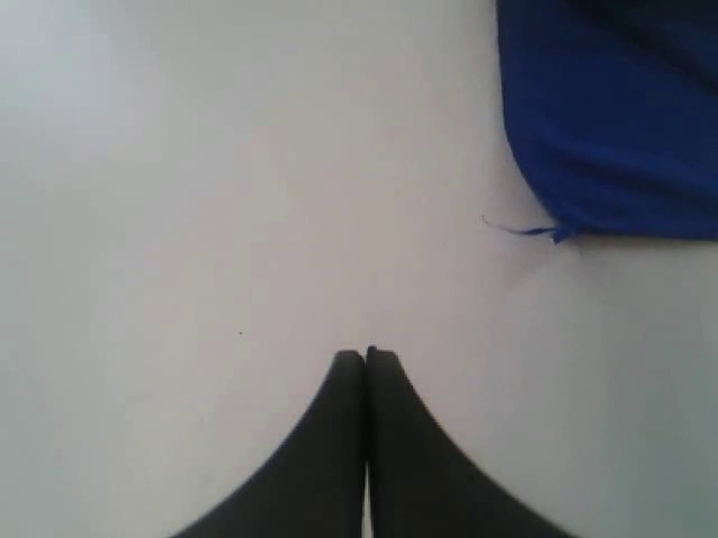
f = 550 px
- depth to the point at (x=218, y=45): 33.9 cm
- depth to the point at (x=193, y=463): 27.3 cm
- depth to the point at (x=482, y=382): 28.7 cm
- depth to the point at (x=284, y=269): 30.2 cm
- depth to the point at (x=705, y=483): 27.6 cm
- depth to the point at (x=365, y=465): 9.2 cm
